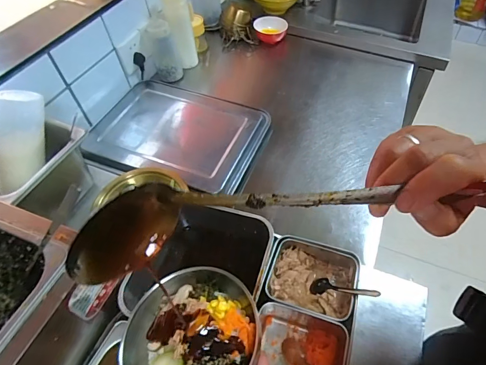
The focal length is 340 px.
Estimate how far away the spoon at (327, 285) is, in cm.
54.6
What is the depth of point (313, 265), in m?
0.545
